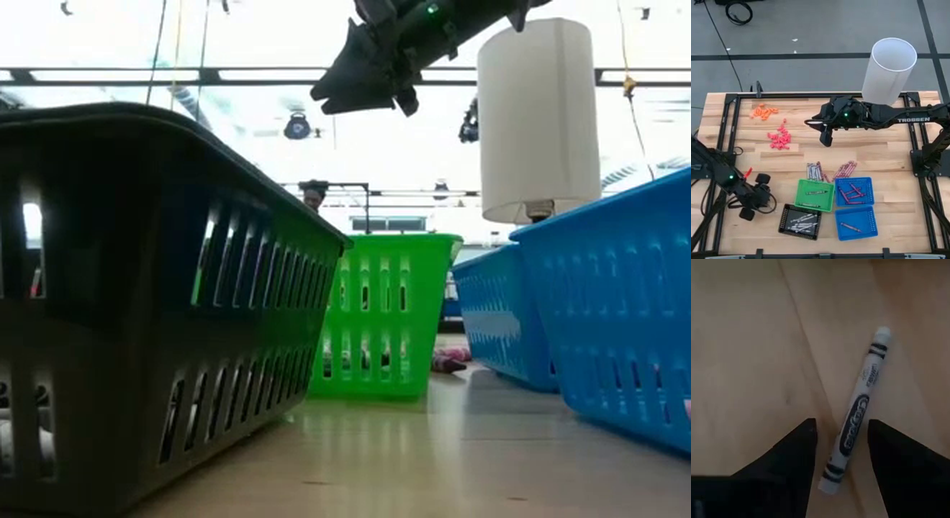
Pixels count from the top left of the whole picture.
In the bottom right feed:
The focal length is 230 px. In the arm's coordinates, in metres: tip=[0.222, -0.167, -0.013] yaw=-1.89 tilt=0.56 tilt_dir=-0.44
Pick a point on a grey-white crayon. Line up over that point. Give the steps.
Grey-white crayon: pixel (862, 406)
Where the gripper would land: (843, 431)
Error right in the picture ~ 0.007 m
Error up in the picture ~ 0.011 m
Picture right, in the arm's axes = (cos(yaw), sin(yaw)) = (cos(-1.89), sin(-1.89)) = (-0.314, -0.949)
Picture up, in the arm's axes = (-sin(yaw), cos(yaw)) = (0.949, -0.314)
Move = error right * picture right + error up * picture up = 0.007 * (-0.314, -0.949) + 0.011 * (0.949, -0.314) = (0.008, -0.010) m
Target = tip + move = (0.222, -0.167) + (0.008, -0.010) = (0.230, -0.177) m
Length of the move = sqrt(0.008**2 + (-0.010)**2) = 0.013 m
Lined up already (within 0.02 m)? 0.013 < 0.02, so yes
